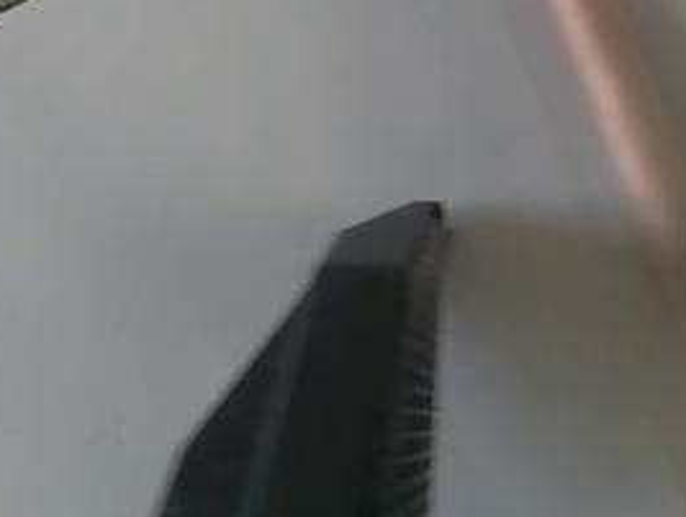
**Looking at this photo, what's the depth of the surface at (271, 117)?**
roughly 0.110 m

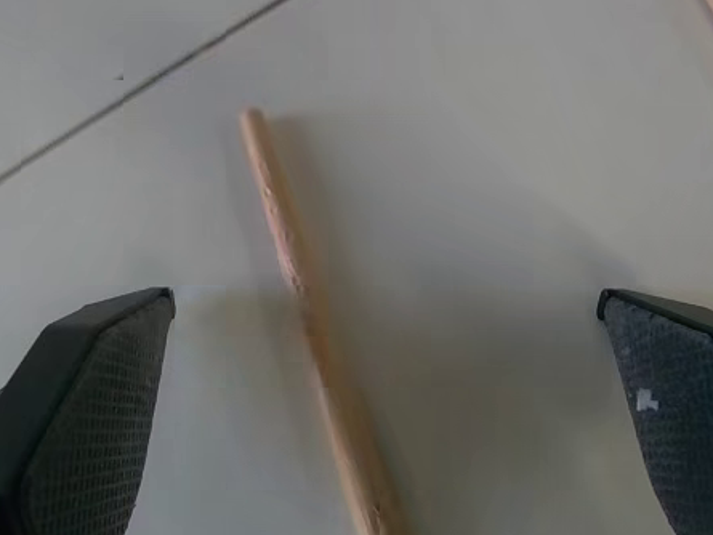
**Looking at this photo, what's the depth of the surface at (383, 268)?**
roughly 0.109 m

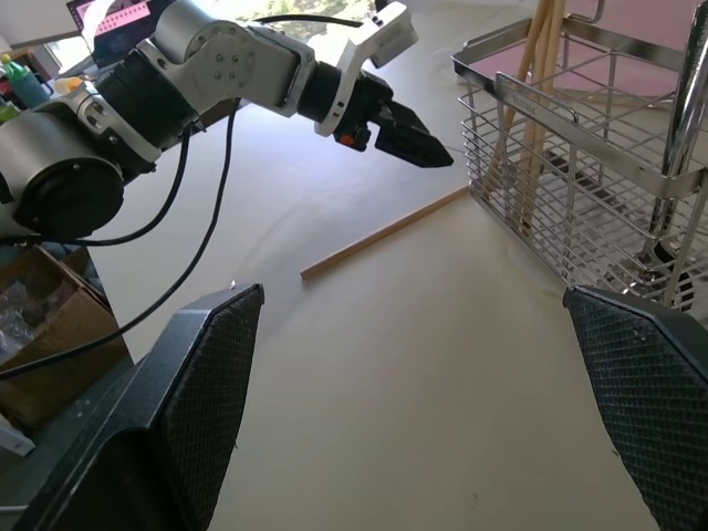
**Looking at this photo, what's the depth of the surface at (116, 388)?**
roughly 0.063 m

